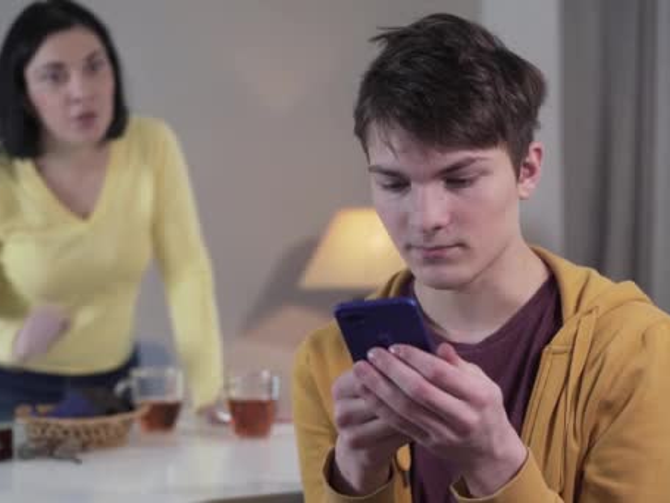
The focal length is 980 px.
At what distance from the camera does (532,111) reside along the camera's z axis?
939 millimetres

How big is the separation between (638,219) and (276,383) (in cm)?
74

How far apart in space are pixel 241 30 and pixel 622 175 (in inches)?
31.6

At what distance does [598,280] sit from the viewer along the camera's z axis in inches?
39.3

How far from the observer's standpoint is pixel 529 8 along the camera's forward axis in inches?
74.7

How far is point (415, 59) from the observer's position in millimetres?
902

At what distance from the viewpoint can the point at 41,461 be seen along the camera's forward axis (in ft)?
5.40

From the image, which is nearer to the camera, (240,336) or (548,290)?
(548,290)

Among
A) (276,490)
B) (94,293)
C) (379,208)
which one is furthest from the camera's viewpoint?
(94,293)

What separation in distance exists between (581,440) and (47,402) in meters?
1.23

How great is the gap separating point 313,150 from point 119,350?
0.56m

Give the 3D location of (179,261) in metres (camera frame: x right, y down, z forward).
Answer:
(-0.31, 0.02, 1.95)

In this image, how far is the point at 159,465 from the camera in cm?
163

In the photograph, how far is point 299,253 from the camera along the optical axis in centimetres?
206

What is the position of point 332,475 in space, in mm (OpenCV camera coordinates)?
(-2, 215, 942)

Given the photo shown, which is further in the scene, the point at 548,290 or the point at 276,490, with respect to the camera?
the point at 276,490

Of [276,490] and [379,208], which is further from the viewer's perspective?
[276,490]

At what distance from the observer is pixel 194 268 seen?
1965 millimetres

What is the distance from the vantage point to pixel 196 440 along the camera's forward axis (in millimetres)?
1800

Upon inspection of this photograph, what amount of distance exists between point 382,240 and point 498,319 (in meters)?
1.12

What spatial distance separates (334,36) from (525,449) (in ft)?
4.43

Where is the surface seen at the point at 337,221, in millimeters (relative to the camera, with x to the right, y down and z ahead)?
(5, -64, 2076)

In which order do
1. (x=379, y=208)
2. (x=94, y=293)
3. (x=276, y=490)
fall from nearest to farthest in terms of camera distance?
(x=379, y=208)
(x=276, y=490)
(x=94, y=293)
